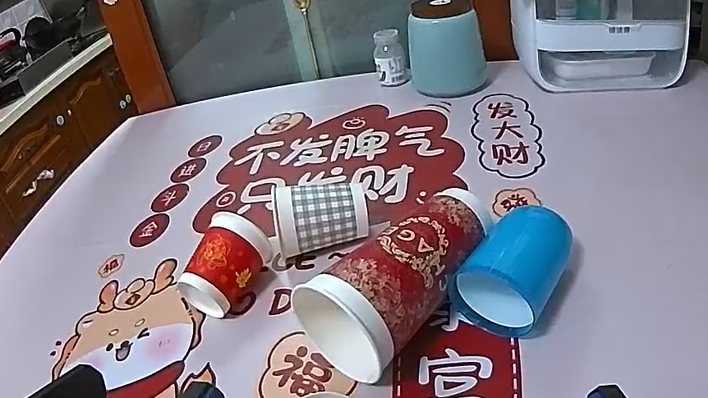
(1) Approaching the blue cup at <513, 272> to sweep it over to the tall red patterned cup at <390, 285>: come at it from the left or right, in camera terms? Return JSON.
Solution: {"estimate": "right"}
(2) If the camera pans steadily, which direction, left or right, keeps the small red cup at <223, 264> in view the longest? Return JSON.
Solution: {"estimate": "left"}
(3) Because of the blue cup at <513, 272>, which side of the frame is the safe lane, right or left? Return JSON.
Solution: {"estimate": "left"}
